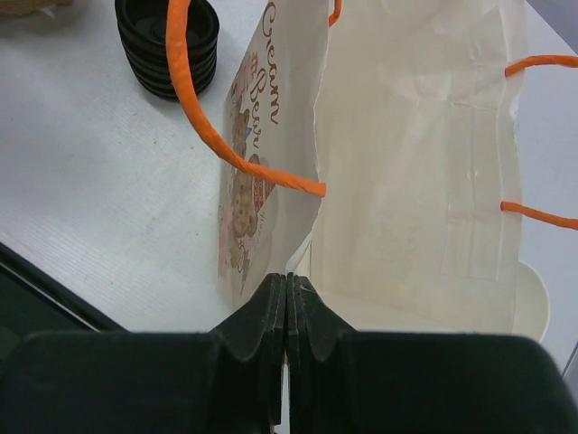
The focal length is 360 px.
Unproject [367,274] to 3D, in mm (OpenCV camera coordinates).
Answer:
(76, 56, 339)

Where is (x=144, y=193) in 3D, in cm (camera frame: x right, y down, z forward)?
(-15.4, -2.4, 38.3)

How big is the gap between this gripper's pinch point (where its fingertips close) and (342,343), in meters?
0.117

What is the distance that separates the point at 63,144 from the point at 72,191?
1.98 inches

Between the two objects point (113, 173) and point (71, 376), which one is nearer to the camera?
point (71, 376)

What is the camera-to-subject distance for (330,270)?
1.230 ft

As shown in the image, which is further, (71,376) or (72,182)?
(72,182)

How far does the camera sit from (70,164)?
368 millimetres

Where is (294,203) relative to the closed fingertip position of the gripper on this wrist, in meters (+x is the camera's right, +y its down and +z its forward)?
(0.006, -0.024, 0.005)

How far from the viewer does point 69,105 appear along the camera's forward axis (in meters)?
0.371

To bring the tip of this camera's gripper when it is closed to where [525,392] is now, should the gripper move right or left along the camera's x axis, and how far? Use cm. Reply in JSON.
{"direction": "right", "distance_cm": 2.3}

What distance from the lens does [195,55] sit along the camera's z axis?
32.1cm

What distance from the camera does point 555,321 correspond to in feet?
1.651

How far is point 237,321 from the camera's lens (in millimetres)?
87

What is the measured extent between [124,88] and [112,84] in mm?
12

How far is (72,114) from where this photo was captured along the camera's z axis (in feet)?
1.219

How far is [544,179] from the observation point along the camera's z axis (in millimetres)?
517

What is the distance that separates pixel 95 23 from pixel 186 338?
18.13 inches

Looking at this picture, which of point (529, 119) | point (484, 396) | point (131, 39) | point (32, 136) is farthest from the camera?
point (529, 119)

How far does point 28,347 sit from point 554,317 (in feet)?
2.085

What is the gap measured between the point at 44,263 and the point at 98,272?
5.2 cm

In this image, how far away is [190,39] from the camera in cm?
33.8

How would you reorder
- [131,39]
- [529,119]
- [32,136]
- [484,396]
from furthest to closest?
[529,119]
[32,136]
[131,39]
[484,396]

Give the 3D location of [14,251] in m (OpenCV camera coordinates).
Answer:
(-0.272, 0.036, 0.351)

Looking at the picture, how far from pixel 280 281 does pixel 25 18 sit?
429mm

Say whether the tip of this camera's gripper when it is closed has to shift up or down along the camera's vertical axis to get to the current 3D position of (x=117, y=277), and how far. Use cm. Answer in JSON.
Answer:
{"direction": "down", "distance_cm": 4.6}

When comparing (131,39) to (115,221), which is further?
(115,221)
